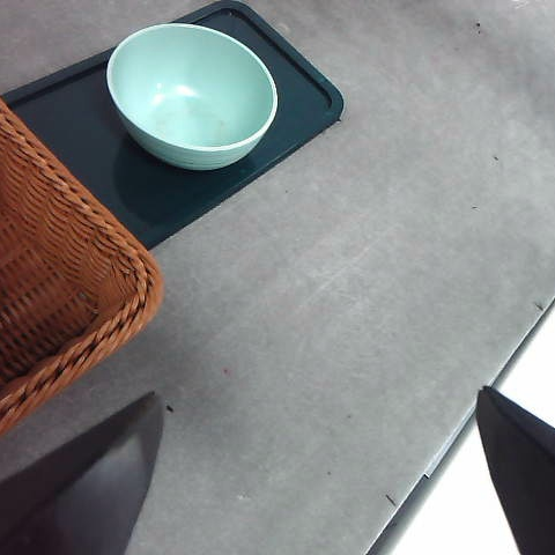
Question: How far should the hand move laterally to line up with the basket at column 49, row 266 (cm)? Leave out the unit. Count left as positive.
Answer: 18.2

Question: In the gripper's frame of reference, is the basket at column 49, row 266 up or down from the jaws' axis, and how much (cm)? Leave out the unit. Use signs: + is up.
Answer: -4.4

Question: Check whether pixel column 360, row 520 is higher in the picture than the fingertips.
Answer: no

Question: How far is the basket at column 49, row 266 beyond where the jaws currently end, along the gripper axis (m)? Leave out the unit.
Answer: 0.225

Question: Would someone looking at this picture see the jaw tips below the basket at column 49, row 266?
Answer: yes

